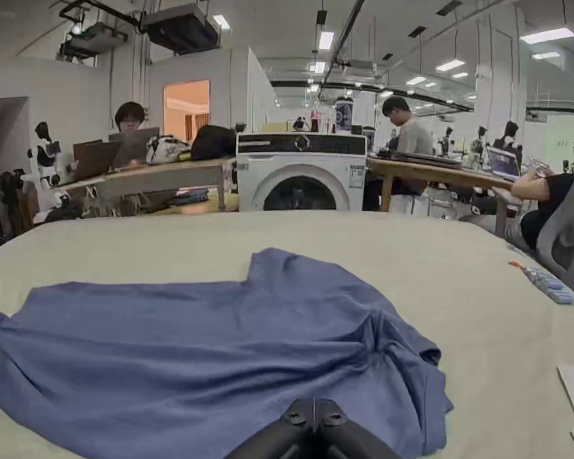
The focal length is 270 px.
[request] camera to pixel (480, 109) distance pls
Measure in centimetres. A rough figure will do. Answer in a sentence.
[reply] That's 489 centimetres.
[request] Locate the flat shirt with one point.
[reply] (202, 362)
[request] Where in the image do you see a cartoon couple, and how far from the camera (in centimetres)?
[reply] I don't see a cartoon couple.
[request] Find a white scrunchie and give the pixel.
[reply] No white scrunchie in view, so I can't say.
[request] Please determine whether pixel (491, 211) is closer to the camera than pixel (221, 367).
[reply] No.
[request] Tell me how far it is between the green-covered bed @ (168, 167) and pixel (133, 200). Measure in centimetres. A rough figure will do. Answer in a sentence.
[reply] I'd need a view that shows the green-covered bed, and this one doesn't.
